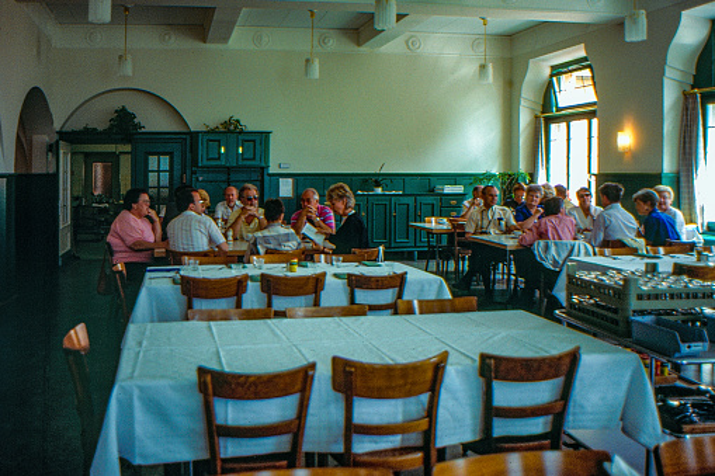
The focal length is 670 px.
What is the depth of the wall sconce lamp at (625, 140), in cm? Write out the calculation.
Endpoints: (624, 130), (624, 152)
True span ≈ 36.3 cm
Span in the image = 152 − 130 = 22 px
Distance from the camera = focal length × true span ÷ span in the image = 670 × 36.3 ÷ 22 = 1105.5 cm
